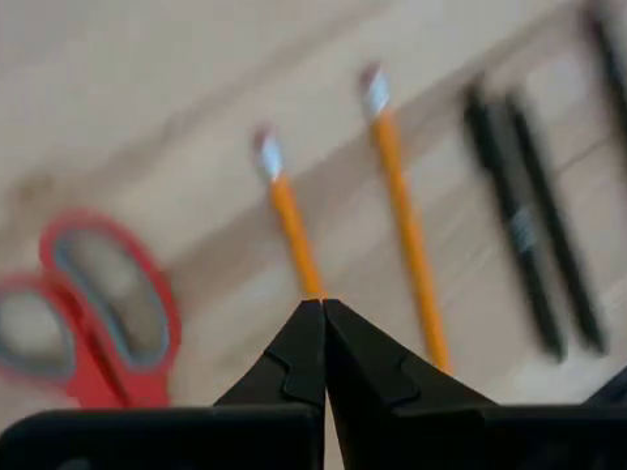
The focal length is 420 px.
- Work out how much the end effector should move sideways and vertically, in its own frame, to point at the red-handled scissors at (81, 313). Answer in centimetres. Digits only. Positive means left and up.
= 9.0, -3.1
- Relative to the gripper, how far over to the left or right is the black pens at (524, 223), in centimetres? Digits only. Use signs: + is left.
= -11.5
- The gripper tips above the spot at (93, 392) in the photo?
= yes
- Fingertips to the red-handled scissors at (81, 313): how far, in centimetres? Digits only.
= 11.0
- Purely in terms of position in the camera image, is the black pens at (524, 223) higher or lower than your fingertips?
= higher
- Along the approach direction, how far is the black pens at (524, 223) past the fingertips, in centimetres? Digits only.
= 10.9
